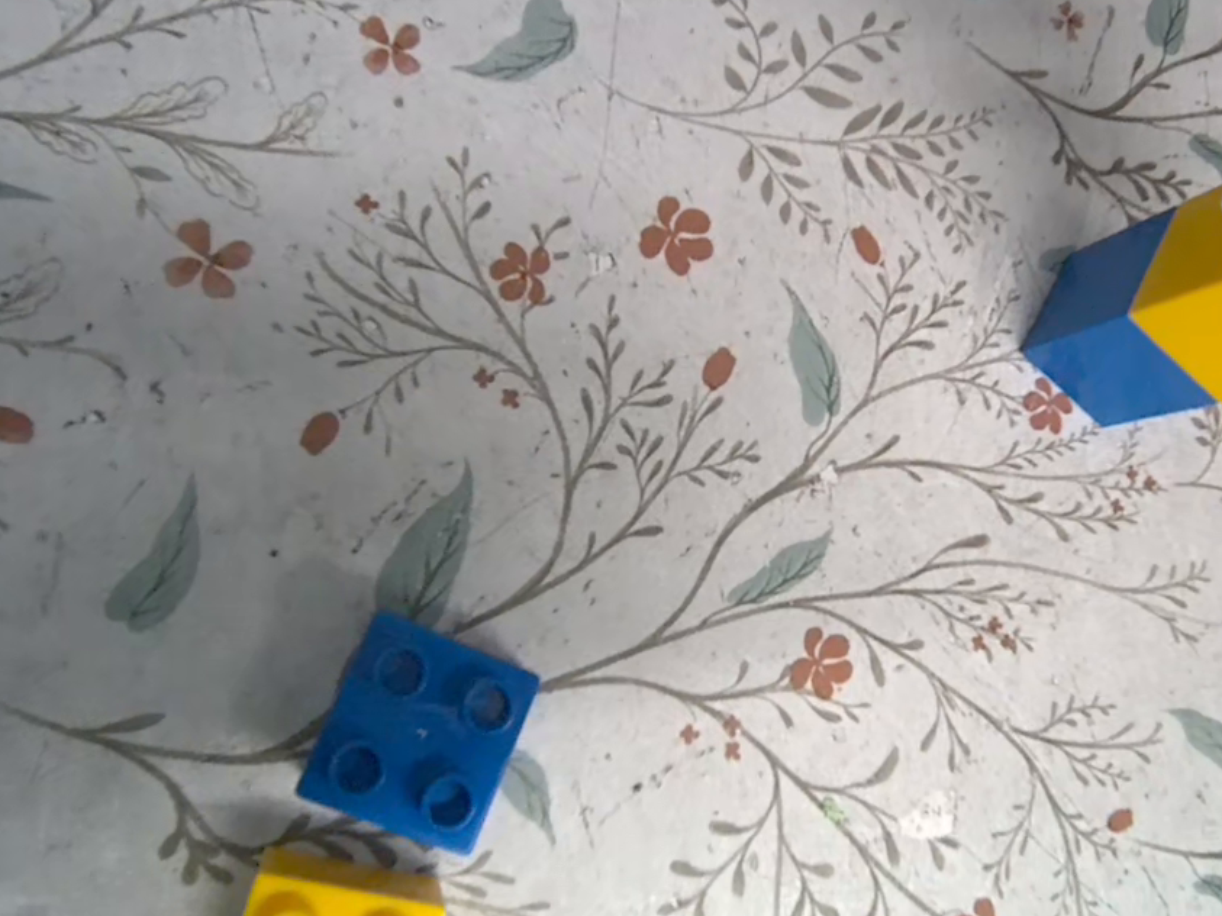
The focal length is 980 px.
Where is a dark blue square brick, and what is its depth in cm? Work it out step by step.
Position in the image: (421, 731)
Edges: (337, 702), (506, 771)
Span in the image = √((506 − 337)² + (771 − 702)²) = 183 px
Actual span ≈ 3.1 cm
Depth = focal length × actual span ÷ span in the image = 980 × 3.1 ÷ 183 = 16.6 cm
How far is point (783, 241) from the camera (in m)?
0.229
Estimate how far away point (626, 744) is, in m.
0.203
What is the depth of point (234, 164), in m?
0.186
